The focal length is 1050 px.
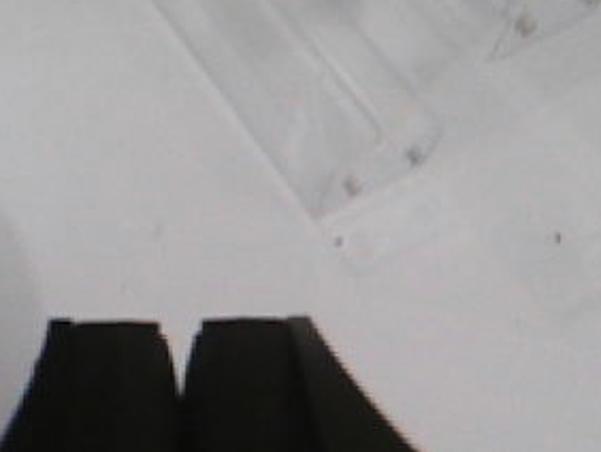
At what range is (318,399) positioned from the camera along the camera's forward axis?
100 millimetres

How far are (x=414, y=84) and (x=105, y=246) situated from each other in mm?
156

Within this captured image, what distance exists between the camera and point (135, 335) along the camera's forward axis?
0.364 ft

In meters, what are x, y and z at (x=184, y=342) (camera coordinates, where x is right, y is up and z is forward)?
(-0.042, -0.042, 0.386)

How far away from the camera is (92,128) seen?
418 mm

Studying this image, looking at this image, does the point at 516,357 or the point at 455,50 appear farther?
the point at 455,50

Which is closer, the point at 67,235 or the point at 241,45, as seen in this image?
the point at 67,235

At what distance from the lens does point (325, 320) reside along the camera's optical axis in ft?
1.315

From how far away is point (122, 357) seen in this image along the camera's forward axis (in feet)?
0.352

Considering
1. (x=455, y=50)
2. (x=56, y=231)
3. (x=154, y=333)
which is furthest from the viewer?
(x=455, y=50)

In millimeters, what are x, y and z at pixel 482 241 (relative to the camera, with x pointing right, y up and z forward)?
(71, -6, 431)

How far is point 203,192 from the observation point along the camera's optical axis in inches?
16.36

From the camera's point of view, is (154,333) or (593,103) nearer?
(154,333)

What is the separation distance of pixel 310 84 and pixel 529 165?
0.096 meters

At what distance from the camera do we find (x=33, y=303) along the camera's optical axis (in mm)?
379

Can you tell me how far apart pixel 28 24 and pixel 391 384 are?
209mm

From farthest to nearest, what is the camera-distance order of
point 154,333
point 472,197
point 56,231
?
1. point 472,197
2. point 56,231
3. point 154,333

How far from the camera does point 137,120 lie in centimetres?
42.5

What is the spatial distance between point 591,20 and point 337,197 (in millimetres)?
163

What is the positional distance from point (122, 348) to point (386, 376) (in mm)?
295

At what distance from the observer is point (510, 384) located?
0.405 meters

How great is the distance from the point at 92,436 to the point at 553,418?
0.331m

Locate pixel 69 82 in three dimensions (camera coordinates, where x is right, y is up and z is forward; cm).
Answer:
(-9.6, 5.9, 42.6)
